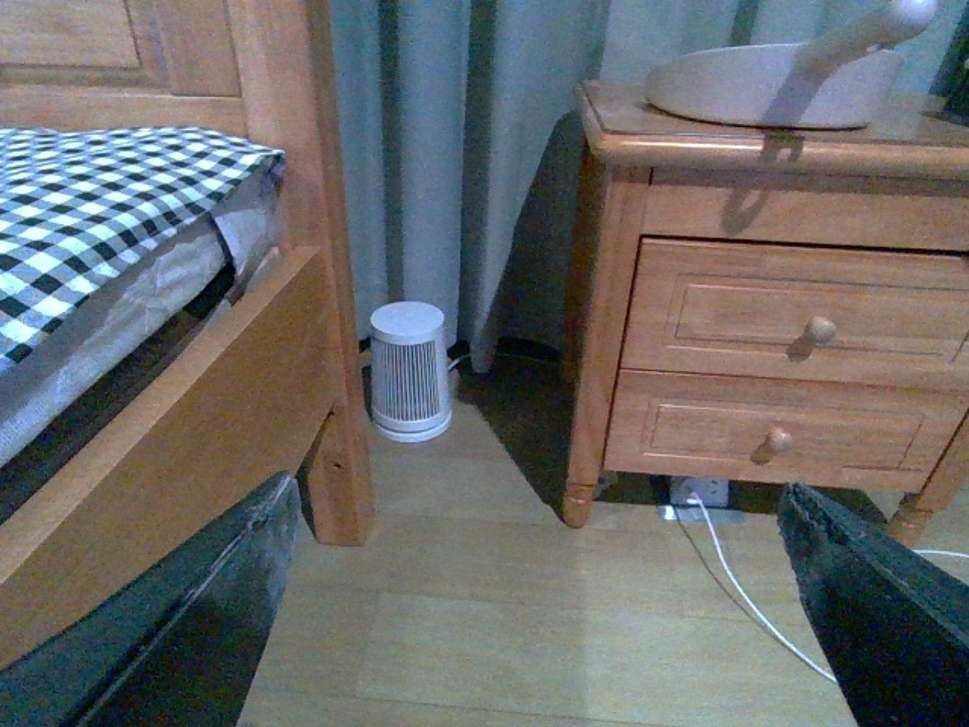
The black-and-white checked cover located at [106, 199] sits 32.6 cm from the gripper's fingertips.
